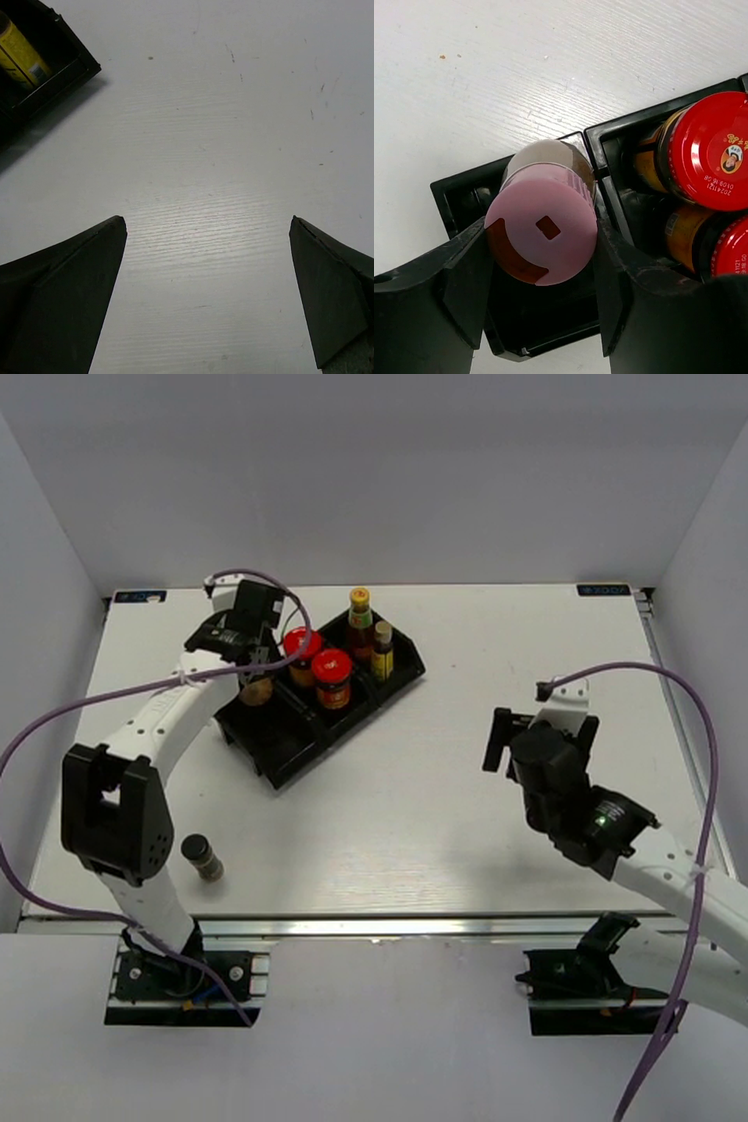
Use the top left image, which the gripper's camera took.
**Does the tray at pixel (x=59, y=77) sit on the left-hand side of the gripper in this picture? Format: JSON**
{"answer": true}

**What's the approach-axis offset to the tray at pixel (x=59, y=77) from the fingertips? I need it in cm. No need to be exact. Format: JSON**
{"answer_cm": 25}

